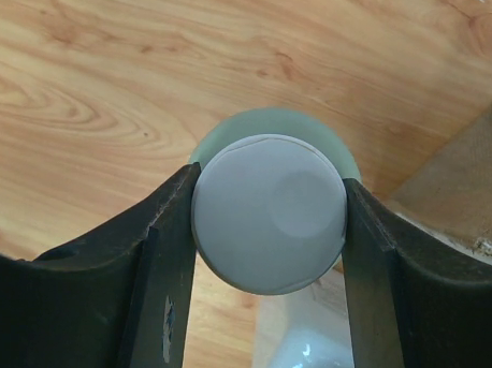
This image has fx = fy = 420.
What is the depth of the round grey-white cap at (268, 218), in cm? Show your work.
Real span: about 4.7 cm
Edge pixels: (268, 134), (268, 294)
Apparent span = 294 - 134 = 160 px
Depth = focal length * real span / apparent span = 420 * 4.7 / 160 = 12.3 cm
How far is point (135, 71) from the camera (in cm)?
33.9
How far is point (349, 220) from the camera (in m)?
0.125
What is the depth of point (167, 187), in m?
0.126
